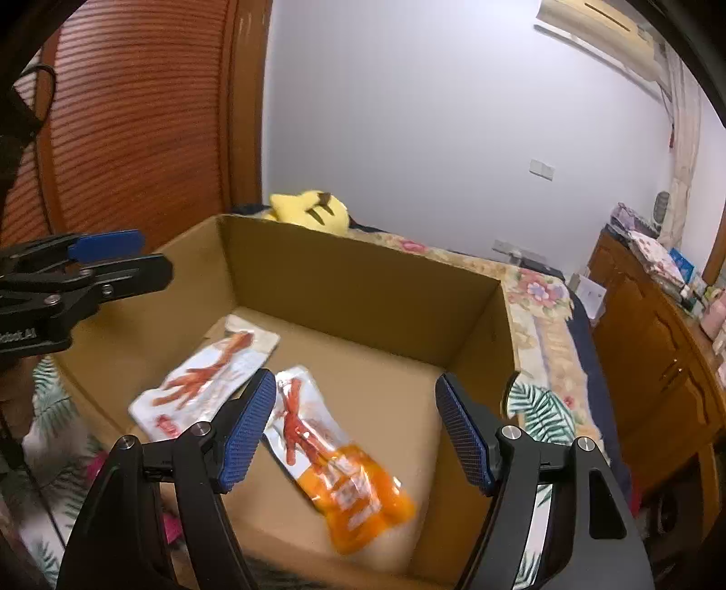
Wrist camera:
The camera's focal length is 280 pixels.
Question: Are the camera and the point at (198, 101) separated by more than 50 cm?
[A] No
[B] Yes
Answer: [B] Yes

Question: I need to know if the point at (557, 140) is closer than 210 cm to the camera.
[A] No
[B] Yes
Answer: [B] Yes

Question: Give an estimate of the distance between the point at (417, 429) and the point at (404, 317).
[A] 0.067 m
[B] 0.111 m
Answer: [B] 0.111 m

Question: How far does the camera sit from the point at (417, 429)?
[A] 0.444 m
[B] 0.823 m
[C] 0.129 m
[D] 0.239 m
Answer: [D] 0.239 m

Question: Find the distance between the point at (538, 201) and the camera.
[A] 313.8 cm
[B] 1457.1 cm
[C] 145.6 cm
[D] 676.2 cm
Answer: [C] 145.6 cm

